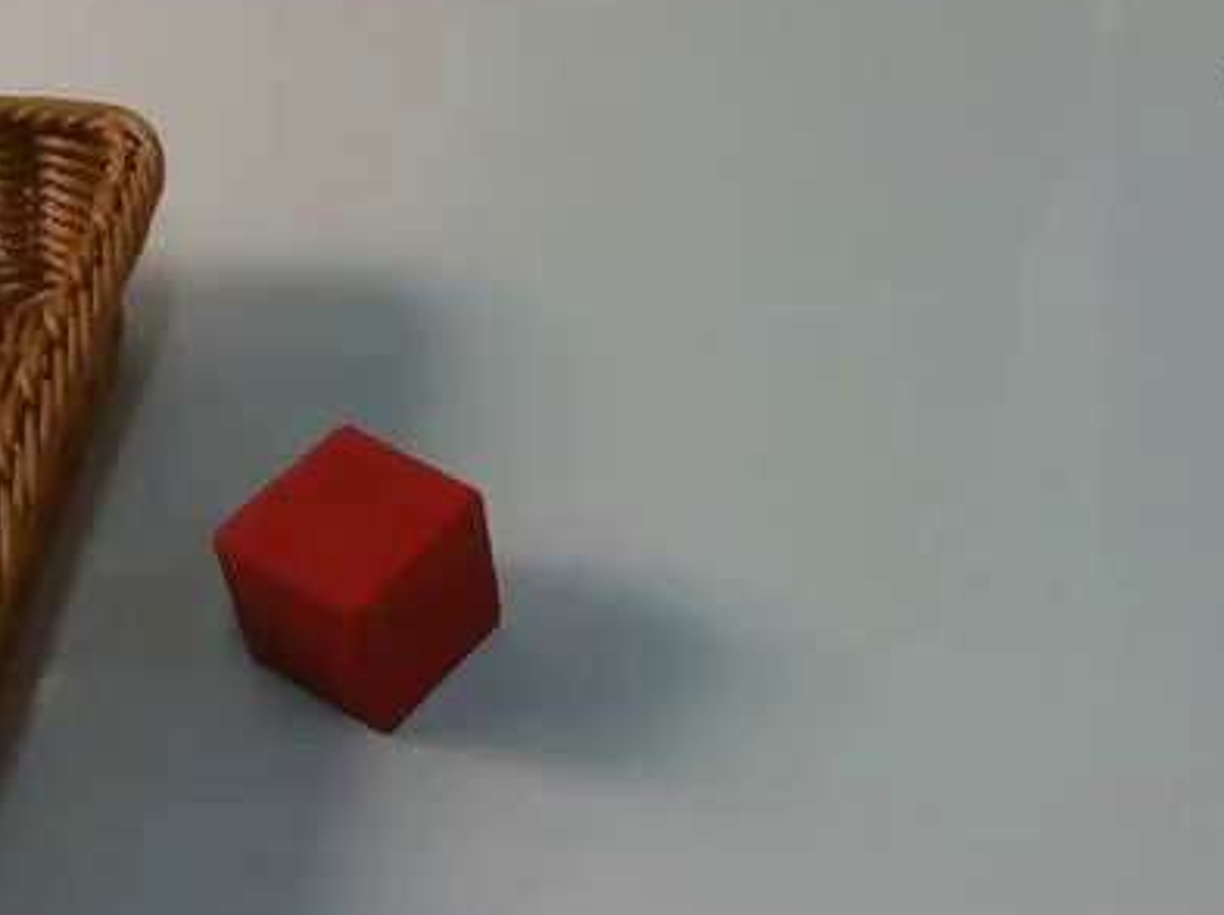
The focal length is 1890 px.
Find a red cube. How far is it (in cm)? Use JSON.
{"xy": [356, 561], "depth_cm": 46.7}
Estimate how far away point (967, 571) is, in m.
0.527
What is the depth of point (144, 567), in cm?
53.8
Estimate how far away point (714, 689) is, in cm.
50.2
